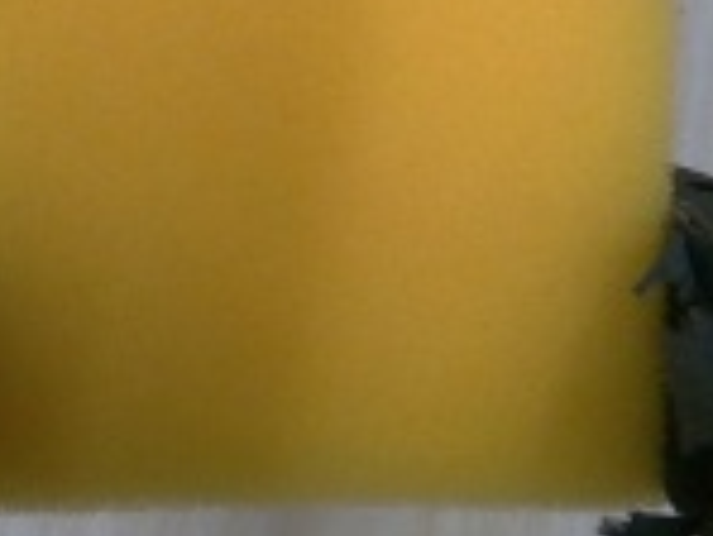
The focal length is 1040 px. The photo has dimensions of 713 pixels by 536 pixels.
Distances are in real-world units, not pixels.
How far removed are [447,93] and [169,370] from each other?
1.27 inches

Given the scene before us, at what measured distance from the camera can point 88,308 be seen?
8.5 cm

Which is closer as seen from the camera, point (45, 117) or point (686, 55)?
point (45, 117)

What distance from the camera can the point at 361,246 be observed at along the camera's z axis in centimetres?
8.7

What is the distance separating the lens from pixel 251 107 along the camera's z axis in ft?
0.276

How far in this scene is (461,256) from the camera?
3.49 inches

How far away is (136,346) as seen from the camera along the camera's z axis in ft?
0.281

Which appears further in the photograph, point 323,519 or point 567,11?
point 323,519

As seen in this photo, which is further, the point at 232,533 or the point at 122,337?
the point at 232,533

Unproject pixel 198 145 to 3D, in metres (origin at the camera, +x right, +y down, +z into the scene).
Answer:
(-0.013, -0.010, 0.084)

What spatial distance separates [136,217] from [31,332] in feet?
0.043

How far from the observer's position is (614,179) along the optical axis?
90mm

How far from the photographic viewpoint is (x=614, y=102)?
0.089 m

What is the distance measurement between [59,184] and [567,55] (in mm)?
43

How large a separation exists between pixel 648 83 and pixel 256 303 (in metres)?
0.037

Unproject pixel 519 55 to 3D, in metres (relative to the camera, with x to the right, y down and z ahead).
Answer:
(0.013, -0.017, 0.087)

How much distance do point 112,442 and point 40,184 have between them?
2.3 cm

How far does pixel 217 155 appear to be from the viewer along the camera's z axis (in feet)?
0.277

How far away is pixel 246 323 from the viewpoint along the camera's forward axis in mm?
87

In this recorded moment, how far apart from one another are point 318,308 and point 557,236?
2.0 cm

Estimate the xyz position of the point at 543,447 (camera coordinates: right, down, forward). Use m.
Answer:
(0.015, 0.015, 0.092)
